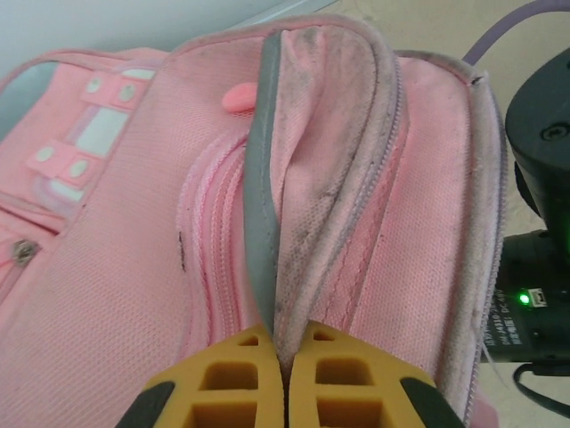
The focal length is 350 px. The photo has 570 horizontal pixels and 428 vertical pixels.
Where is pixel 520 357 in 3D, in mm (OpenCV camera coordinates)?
(102, 62, 146)

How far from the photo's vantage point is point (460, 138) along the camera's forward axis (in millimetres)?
111

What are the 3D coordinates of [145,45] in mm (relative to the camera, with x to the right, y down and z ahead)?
(-186, -228, 471)

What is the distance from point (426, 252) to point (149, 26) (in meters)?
0.48

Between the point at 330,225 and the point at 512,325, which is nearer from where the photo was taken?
the point at 330,225

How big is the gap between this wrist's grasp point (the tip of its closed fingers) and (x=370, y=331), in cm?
2.5

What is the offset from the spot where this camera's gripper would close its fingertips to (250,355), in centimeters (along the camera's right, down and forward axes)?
(-0.7, -0.4, -2.1)

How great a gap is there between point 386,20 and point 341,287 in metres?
0.43

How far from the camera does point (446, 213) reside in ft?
0.34

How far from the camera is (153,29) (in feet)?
1.50

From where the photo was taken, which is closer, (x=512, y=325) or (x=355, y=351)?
(x=355, y=351)

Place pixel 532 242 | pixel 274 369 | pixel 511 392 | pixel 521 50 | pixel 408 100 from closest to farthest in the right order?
pixel 274 369, pixel 408 100, pixel 532 242, pixel 511 392, pixel 521 50

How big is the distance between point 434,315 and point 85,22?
487mm

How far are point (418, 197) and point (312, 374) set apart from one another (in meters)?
0.07

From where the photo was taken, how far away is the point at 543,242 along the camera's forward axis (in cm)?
14.6

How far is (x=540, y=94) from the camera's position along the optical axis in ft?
0.33

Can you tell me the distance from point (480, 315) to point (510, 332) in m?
0.07

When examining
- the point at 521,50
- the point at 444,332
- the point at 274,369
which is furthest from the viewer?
the point at 521,50

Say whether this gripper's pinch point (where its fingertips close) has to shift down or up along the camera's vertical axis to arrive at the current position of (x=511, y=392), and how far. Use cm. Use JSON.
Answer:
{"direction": "down", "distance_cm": 11.3}

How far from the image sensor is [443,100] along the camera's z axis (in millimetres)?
118

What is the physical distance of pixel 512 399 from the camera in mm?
278

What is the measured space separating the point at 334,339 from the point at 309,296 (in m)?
0.01

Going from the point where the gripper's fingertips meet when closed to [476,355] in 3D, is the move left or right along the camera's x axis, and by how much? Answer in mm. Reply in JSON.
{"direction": "right", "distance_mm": 50}

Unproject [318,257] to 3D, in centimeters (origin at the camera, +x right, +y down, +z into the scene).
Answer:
(0.9, 1.1, 8.3)

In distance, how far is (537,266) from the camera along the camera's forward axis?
14.2 centimetres

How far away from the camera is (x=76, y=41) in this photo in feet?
1.37

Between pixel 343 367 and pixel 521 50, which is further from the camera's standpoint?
pixel 521 50
